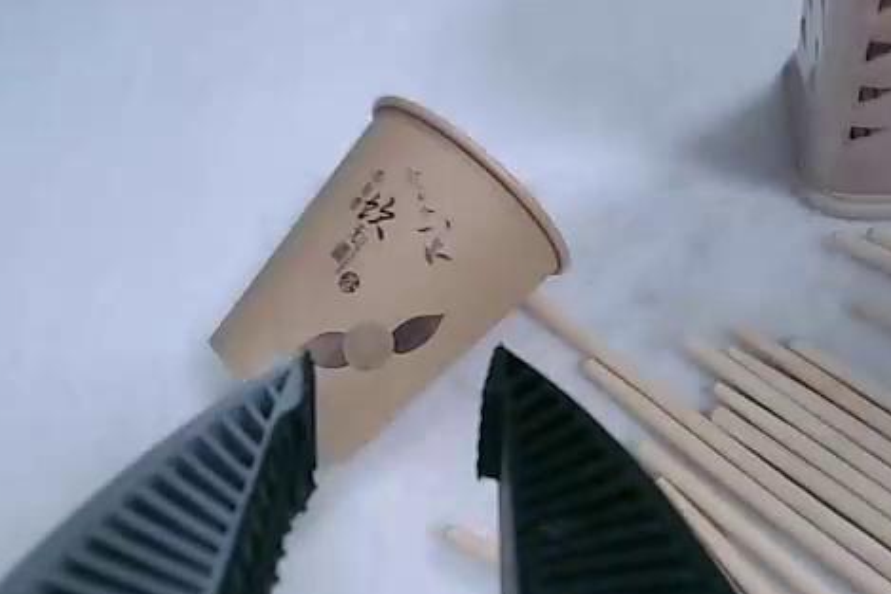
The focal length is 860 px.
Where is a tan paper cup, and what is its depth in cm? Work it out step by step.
Position in the image: (422, 241)
Edges: (305, 210), (458, 356)
Size in the image = √((458 − 305)² + (356 − 210)²) = 211 px
Actual size ≈ 5.2 cm
Distance = focal length × actual size ÷ size in the image = 860 × 5.2 ÷ 211 = 21.2 cm
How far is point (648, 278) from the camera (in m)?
0.237
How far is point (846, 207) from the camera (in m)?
0.229
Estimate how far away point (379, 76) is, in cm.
30.4
